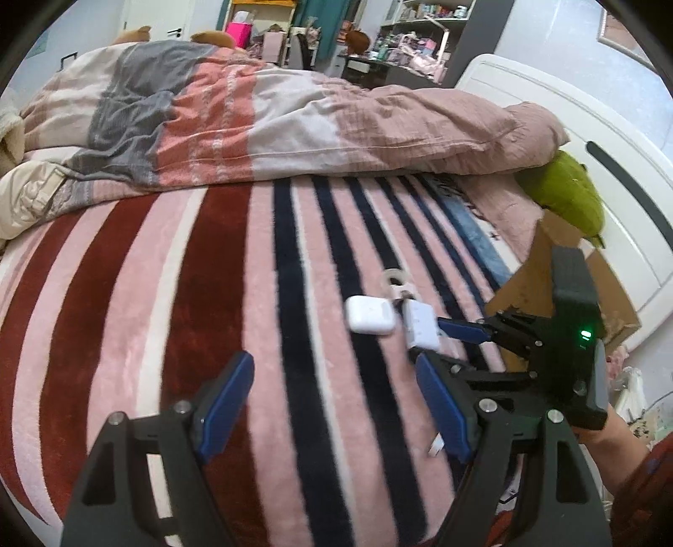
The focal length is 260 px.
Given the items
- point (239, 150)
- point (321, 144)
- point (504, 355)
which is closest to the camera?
point (504, 355)

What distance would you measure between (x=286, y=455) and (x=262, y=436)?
0.023 meters

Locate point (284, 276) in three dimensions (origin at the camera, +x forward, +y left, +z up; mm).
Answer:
(277, 55, 9)

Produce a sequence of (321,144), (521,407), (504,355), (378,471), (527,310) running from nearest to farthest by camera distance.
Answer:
(521,407) → (378,471) → (527,310) → (504,355) → (321,144)

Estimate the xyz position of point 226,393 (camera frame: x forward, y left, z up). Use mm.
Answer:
(83, 40, -40)

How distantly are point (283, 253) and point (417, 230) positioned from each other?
23.5cm

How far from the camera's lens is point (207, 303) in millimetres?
228

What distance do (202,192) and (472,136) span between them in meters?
0.533

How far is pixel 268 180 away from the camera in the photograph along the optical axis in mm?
399

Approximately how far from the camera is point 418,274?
1.116 feet

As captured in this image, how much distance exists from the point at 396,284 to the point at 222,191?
286mm

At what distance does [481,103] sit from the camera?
0.400 meters

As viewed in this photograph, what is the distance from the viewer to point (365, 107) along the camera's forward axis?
39.0 centimetres

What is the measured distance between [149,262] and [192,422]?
0.794ft

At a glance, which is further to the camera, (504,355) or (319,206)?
(319,206)

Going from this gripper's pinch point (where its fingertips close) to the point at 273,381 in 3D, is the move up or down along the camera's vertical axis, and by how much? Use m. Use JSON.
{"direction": "down", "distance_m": 0.046}

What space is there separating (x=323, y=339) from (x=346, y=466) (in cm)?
12.0

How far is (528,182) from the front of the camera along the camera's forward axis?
573mm

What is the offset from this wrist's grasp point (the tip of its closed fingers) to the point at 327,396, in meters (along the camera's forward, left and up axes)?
(0.075, 0.007, -0.060)

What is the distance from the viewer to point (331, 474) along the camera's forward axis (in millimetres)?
161

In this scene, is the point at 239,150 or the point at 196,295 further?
the point at 239,150

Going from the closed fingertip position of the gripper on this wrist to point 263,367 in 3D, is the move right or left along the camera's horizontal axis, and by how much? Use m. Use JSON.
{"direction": "left", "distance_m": 0.061}

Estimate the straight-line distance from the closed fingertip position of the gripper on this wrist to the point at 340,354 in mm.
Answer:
111

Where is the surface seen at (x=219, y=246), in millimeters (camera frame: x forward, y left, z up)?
(278, 136, 45)

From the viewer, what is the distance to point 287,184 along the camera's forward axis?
406mm

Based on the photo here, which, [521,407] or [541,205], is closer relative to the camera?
[521,407]

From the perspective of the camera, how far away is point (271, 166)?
0.372 meters
